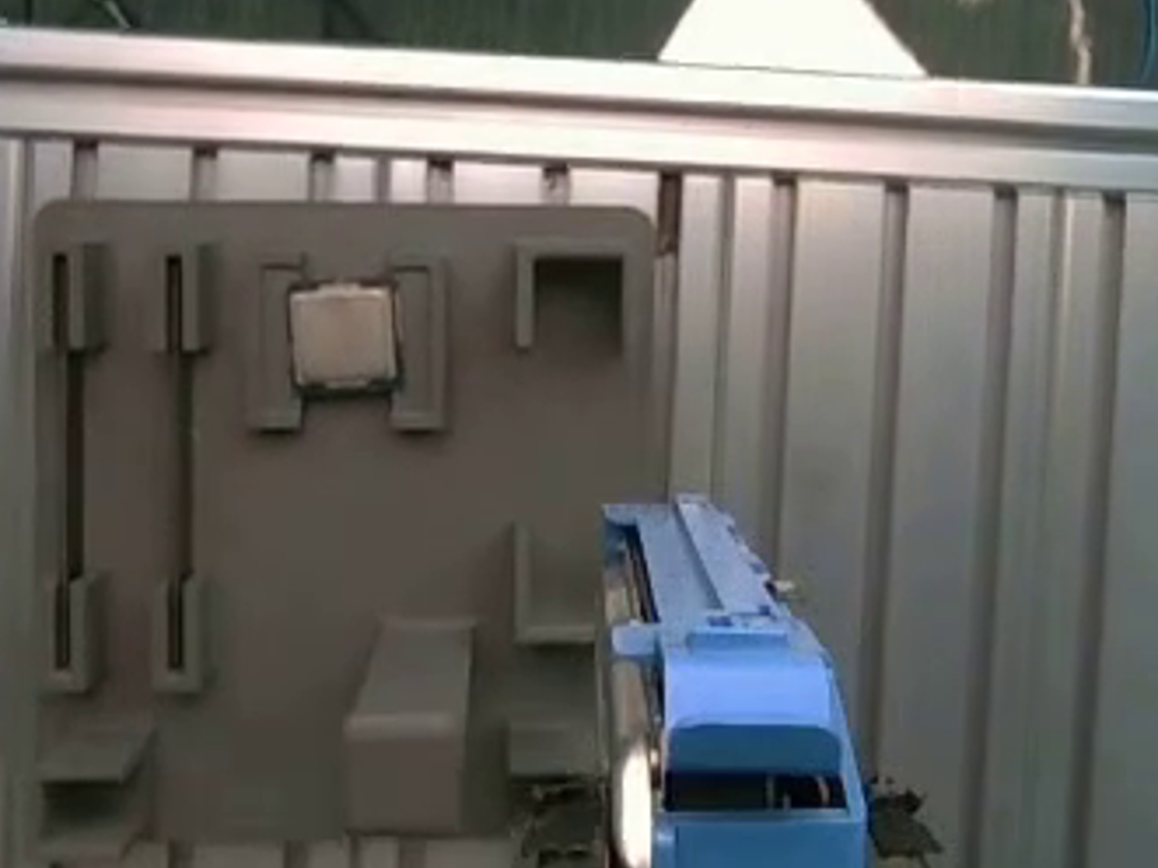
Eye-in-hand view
Q1. Which is nearer to bumping into the top border of the picture: the disk or the small square chip @ (337, 341)?
A1. The small square chip.

Q2. If the arm drove the camera straight at either of the small square chip @ (337, 341) or the disk at the same speed, which would leave more time to stop before impact?
A2. The small square chip.

Q3. Mirror the photo across its vertical centre line. From the small square chip @ (337, 341), which way is the disk now, right or left?
A3. Left.

Q4. If you edit the photo so the disk and the small square chip @ (337, 341) trade places, would the small square chip @ (337, 341) then be on the left or right of the disk?
A4. Right.

Q5. Ranking the objects by how close they appear to the image's bottom edge, closest first, does the disk rank above the small square chip @ (337, 341)?
A5. Yes.

Q6. A robot reported the disk as the less distant object compared with the small square chip @ (337, 341). Was that report accurate?
A6. Yes.

